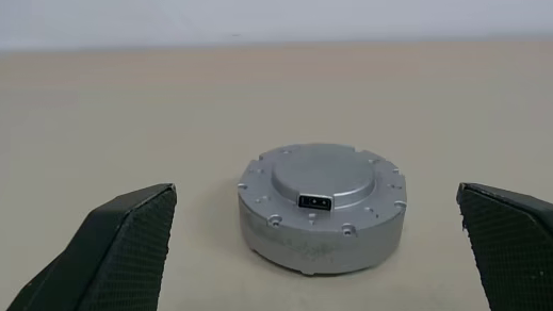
width across the squat grey round motor housing (cm) = 8.3
camera-to-squat grey round motor housing distance (cm) = 20.5
